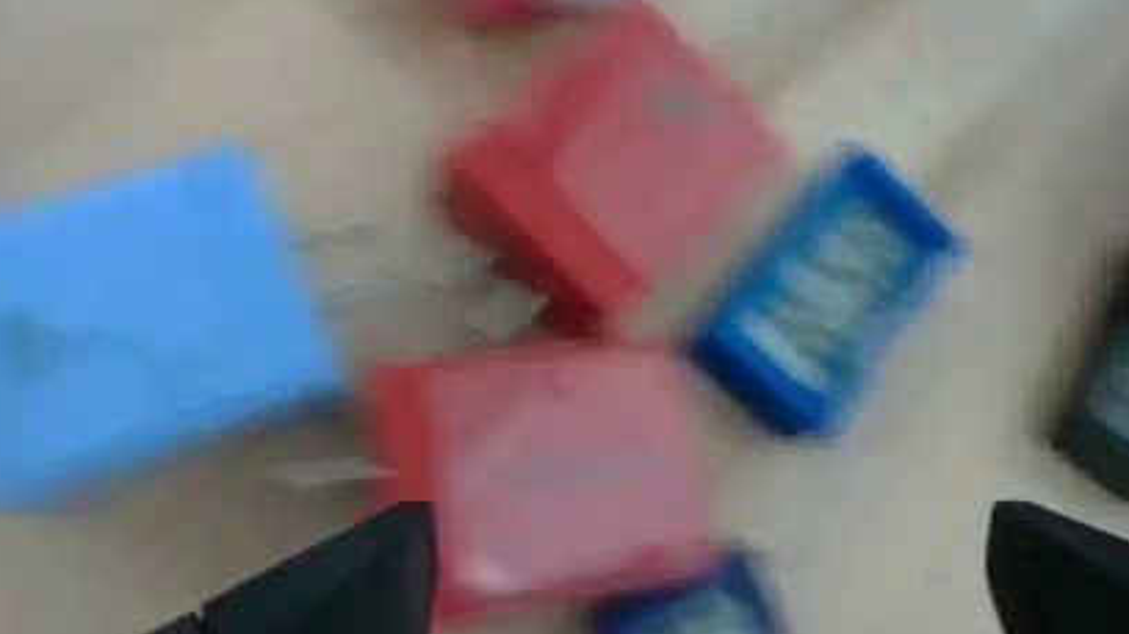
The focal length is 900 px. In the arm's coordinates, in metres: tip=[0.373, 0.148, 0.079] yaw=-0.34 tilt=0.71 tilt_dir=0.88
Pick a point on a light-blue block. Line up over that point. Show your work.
Light-blue block: pixel (109, 322)
Going straight down, the gripper lands at: (610, 569)
Error right in the image ≈ -0.081 m
Error up in the image ≈ 0.034 m
Image right, in the arm's axes = (cos(yaw), sin(yaw)) = (cos(-0.34), sin(-0.34)) = (0.943, -0.333)
Image up, in the arm's axes = (-sin(yaw), cos(yaw)) = (0.333, 0.943)
Move = error right × image right + error up × image up = -0.081 × (0.943, -0.333) + 0.034 × (0.333, 0.943) = (-0.065, 0.059) m
Target = tip + move = (0.373, 0.148) + (-0.065, 0.059) = (0.308, 0.207) m
Distance to move = √((-0.065)² + 0.059²) = 0.088 m
Lined up before moving (within 0.02 m)? 0.088 ≥ 0.02, so no
